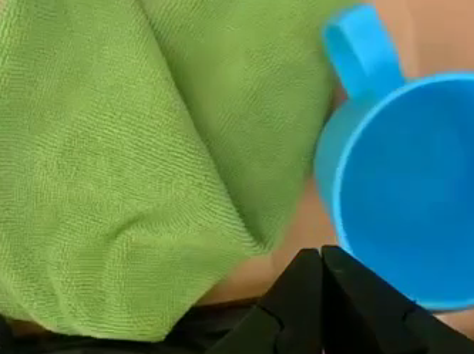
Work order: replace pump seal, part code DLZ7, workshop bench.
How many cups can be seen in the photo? There is one cup.
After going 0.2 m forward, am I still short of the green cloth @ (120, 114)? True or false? false
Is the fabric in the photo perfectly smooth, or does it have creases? It has creases.
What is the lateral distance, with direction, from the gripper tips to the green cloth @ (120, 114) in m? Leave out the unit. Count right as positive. -0.079
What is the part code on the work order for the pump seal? The part code is DLZ7.
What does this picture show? A green cloth and a blue cup with a handle lie on a brown surface, with black gripper fingers at the bottom edge.
